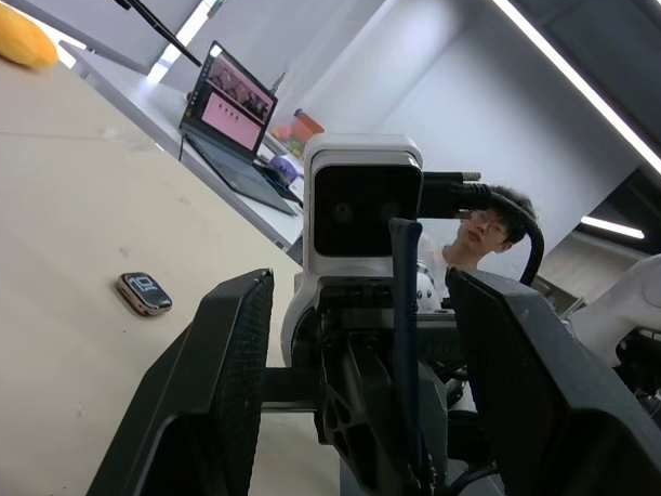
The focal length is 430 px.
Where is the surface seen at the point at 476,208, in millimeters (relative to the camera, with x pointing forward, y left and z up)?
(177, -60, 16)

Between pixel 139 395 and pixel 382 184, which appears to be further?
pixel 382 184

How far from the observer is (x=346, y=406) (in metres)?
0.112

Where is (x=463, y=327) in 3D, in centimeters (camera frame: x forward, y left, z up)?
(9.0, -2.8, -1.7)

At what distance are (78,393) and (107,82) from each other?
3.124 feet

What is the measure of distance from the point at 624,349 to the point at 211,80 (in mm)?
1136

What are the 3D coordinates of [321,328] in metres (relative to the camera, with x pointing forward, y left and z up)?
(0.161, 0.004, -0.031)

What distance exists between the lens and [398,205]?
163mm

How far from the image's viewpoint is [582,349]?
63 millimetres

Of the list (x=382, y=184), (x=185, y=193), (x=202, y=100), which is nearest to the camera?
(x=382, y=184)

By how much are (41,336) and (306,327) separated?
0.143 meters

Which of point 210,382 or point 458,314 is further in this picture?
point 458,314

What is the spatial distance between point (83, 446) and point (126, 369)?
0.056m

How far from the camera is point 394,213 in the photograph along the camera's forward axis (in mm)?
165

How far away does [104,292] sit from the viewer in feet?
0.895

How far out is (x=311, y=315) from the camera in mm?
175

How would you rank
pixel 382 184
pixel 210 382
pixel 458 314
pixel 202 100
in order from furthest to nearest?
pixel 202 100
pixel 382 184
pixel 458 314
pixel 210 382

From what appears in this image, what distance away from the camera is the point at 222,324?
69 millimetres

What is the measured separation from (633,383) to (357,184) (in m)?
0.258

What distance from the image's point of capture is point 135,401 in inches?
2.38

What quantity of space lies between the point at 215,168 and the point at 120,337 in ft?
2.597

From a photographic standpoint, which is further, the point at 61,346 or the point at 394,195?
the point at 61,346

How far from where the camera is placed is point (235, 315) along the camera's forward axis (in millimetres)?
71
